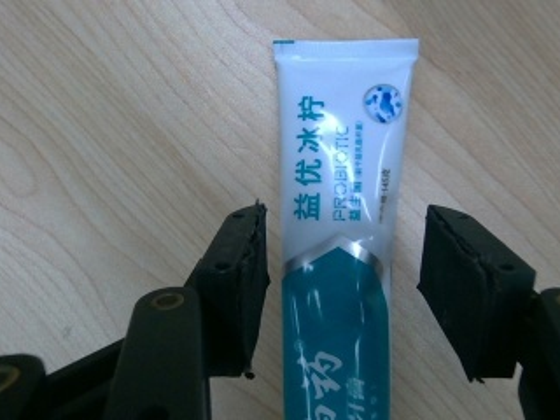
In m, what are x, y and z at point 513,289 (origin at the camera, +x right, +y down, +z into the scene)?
(0.042, 0.014, 0.065)

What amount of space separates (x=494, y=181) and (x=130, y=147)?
125 millimetres

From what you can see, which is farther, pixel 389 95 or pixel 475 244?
pixel 389 95

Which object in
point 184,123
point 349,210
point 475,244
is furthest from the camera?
point 184,123

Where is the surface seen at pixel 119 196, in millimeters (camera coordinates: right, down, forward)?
(-54, -4, 133)

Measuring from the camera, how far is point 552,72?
0.12 meters

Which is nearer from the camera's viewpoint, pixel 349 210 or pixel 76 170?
pixel 349 210

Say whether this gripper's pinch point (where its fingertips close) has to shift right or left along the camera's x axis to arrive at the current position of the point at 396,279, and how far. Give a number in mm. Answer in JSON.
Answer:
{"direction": "right", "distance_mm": 21}

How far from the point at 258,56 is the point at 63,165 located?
7.5 cm

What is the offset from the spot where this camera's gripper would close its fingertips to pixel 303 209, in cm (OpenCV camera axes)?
(-1.1, -0.7, 0.1)

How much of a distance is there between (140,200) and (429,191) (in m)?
0.10

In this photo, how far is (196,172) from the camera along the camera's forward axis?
0.431 feet

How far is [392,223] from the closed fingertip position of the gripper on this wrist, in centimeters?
1.8

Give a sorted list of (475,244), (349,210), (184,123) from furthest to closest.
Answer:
(184,123) → (349,210) → (475,244)

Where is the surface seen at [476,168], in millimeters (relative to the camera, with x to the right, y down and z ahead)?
(68, -14, 126)

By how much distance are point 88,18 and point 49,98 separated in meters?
0.03

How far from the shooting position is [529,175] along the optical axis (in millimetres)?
125

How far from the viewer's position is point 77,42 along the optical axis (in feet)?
0.44

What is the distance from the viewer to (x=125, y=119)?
0.13 meters

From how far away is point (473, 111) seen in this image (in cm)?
12.6

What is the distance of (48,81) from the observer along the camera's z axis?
0.14 meters

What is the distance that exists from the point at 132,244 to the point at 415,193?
98mm

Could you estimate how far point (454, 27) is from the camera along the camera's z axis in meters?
0.13

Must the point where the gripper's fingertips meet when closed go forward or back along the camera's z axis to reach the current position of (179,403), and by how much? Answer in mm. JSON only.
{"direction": "back", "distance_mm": 63}

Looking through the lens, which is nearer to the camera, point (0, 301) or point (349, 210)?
point (349, 210)

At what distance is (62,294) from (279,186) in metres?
0.08

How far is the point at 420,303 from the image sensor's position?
0.417 feet
